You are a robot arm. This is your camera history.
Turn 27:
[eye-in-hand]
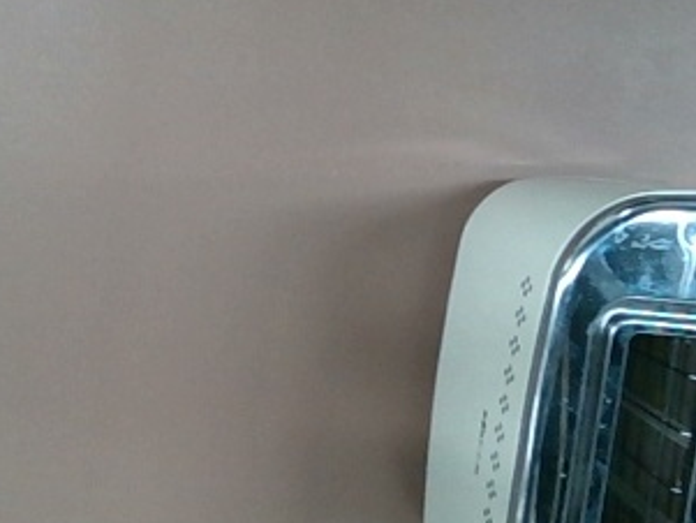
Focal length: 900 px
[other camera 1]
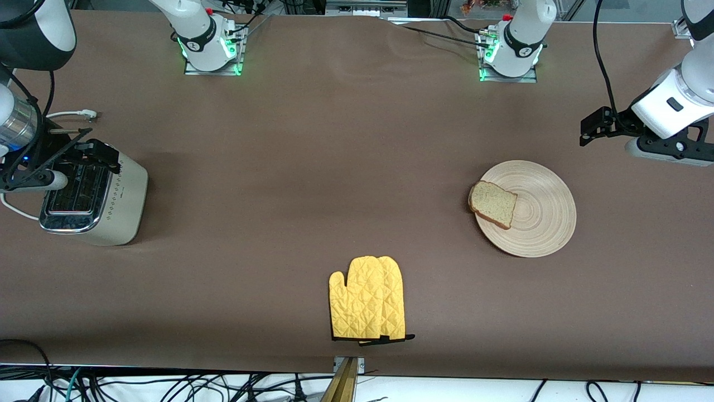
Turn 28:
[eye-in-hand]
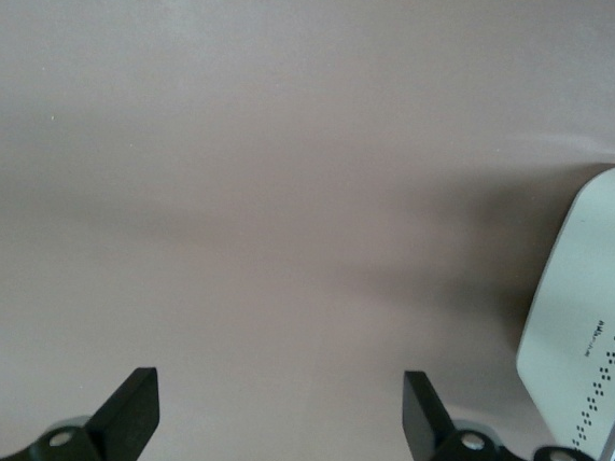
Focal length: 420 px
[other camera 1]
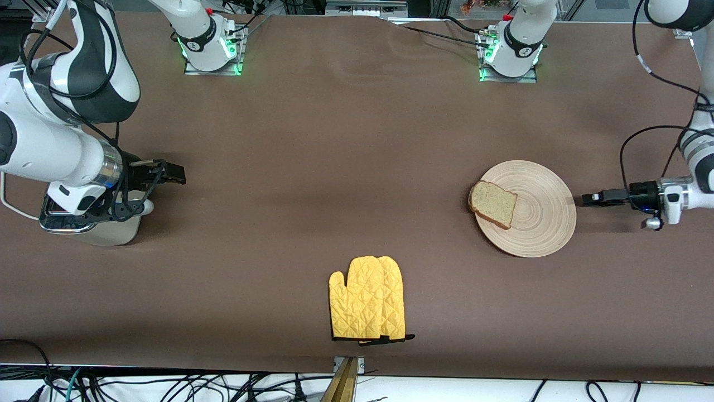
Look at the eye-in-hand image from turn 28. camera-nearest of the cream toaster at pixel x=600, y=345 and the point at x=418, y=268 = the cream toaster at pixel x=600, y=345
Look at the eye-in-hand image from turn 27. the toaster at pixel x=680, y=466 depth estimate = 0.38 meters
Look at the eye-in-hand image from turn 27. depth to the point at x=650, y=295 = 0.36 meters
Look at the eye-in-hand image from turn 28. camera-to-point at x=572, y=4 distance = 0.34 meters
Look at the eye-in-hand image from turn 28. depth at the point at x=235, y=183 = 0.43 meters
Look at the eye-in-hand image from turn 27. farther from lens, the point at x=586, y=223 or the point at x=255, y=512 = the point at x=255, y=512
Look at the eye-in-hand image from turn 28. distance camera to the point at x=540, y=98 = 0.37 meters
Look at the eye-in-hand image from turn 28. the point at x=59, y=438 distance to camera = 0.11 meters
